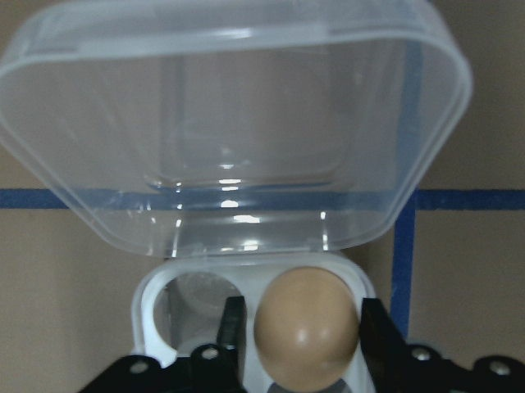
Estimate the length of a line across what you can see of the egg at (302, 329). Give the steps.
True size ≈ 3.9 cm
Edge pixels: (254, 329), (358, 329)
Apparent size = 358 − 254 = 104 px
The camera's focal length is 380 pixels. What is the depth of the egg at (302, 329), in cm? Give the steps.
Distance = focal length × true size / apparent size = 380 × 3.9 / 104 = 14.2 cm
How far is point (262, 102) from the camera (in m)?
0.175
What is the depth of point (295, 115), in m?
0.176
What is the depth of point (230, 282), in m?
0.157
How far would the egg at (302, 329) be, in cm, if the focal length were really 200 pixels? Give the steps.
Distance = focal length × true size / apparent size = 200 × 3.9 / 104 = 7.5 cm
